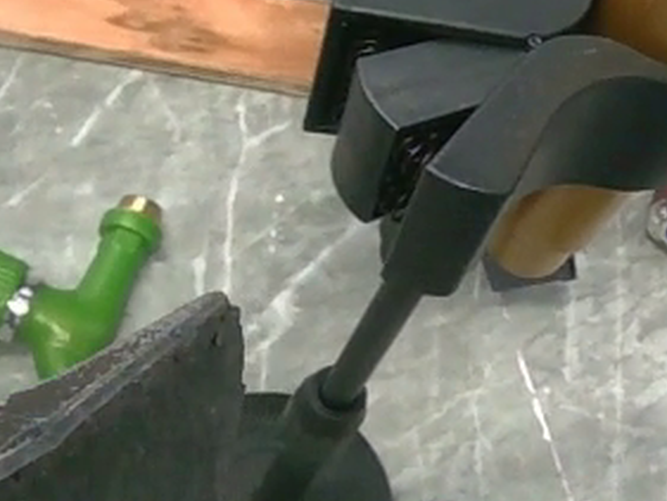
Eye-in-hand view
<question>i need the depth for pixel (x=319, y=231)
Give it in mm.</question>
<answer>535</answer>
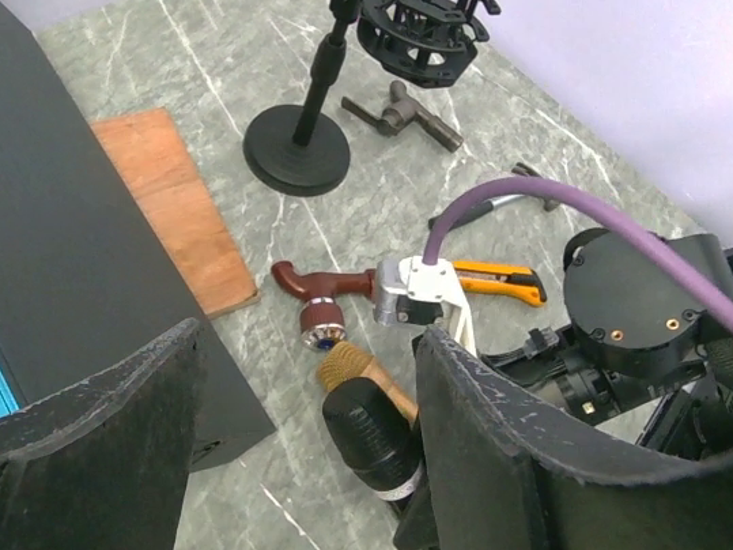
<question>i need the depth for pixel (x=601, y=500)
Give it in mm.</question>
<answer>49</answer>
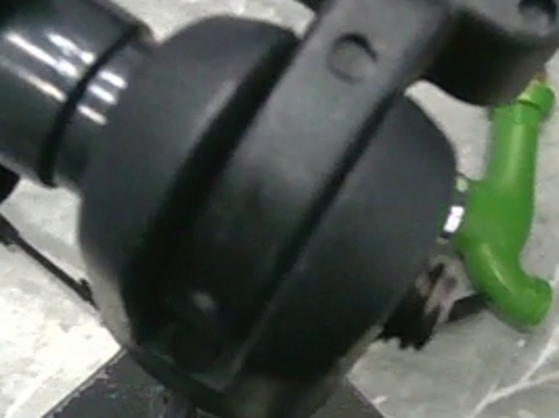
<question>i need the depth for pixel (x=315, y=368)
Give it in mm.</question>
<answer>89</answer>
